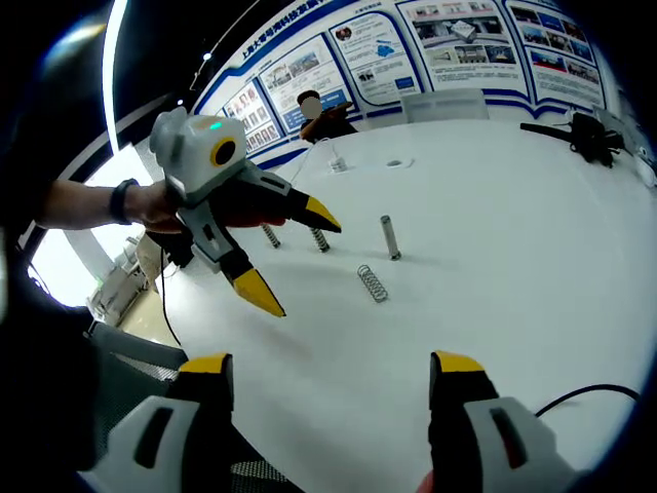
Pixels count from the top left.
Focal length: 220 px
Pick the nearer of the spot at pixel (442, 126) and the spot at pixel (458, 265).
A. the spot at pixel (442, 126)
B. the spot at pixel (458, 265)
=> B. the spot at pixel (458, 265)
From the camera, how far is the spring at (372, 282)?
A. 11.4cm
B. 24.0cm
=> B. 24.0cm
Does the spot at pixel (223, 183) or the spot at pixel (472, 345) sit farther from the camera?
A. the spot at pixel (472, 345)
B. the spot at pixel (223, 183)
=> B. the spot at pixel (223, 183)
what depth is the spot at pixel (314, 414) at
A. 28.0cm
B. 15.3cm
C. 51.2cm
=> B. 15.3cm
Between the spot at pixel (224, 286) and the spot at pixel (388, 72), which is further from where the shot was taken?
A. the spot at pixel (224, 286)
B. the spot at pixel (388, 72)
=> B. the spot at pixel (388, 72)
